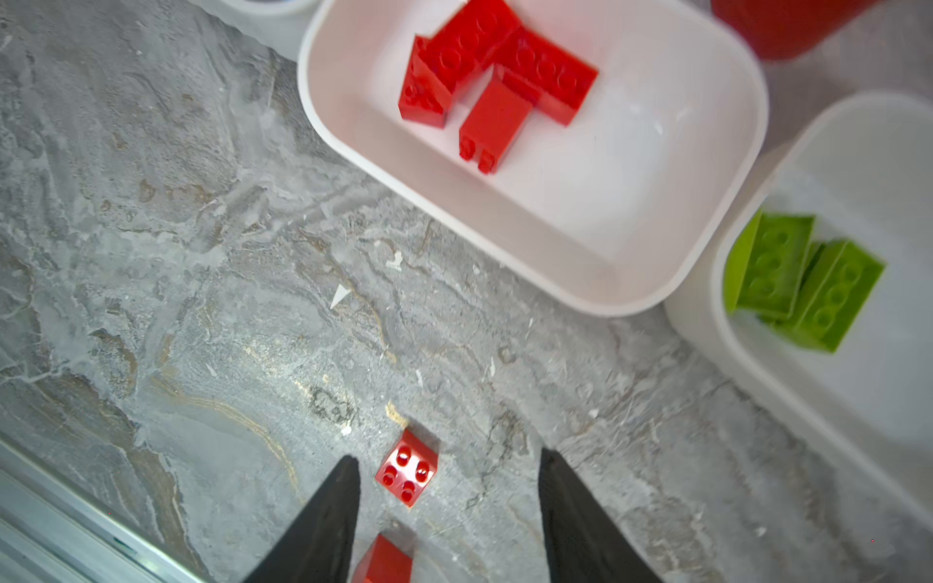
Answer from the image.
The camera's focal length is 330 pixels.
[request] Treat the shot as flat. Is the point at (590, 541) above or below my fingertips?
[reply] The point at (590, 541) appears below the fingertips in the shot.
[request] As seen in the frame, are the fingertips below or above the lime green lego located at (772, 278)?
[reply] In the frame, the fingertips are below the lime green lego located at (772, 278).
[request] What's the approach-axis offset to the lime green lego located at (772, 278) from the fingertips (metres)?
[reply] It's 0.137 m.
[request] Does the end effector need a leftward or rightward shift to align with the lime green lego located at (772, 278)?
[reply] It's right for the lime green lego located at (772, 278).
